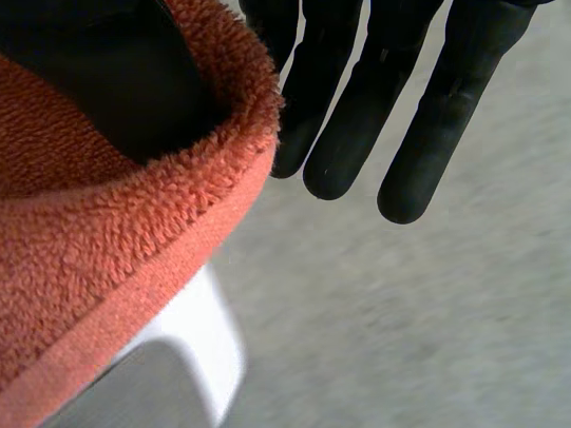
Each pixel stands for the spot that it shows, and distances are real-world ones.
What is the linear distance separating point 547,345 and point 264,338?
0.41 metres

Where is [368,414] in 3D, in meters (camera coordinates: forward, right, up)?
(0.661, 0.132, -0.318)

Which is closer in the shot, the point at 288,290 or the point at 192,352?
the point at 192,352

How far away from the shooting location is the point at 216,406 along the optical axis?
53.9cm

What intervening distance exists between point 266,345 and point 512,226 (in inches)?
15.70

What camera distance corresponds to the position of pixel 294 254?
619 mm

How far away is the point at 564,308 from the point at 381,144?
0.33 m

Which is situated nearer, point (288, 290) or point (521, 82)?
point (521, 82)

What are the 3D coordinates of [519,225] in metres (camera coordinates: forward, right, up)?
(0.554, 0.310, -0.015)

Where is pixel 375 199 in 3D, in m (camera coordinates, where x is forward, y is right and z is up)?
(0.579, 0.124, 0.020)

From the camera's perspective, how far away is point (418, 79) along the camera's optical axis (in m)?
0.53

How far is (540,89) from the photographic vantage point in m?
0.51

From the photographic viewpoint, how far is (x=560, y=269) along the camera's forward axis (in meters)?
0.56

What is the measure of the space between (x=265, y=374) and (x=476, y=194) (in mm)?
424

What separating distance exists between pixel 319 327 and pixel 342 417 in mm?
163

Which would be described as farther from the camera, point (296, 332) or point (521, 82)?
point (296, 332)

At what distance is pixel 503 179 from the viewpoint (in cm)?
54.4

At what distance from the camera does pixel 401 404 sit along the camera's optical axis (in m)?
0.65

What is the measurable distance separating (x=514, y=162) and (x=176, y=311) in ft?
1.54

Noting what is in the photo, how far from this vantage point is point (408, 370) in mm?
630

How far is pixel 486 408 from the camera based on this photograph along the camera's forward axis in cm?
62.3
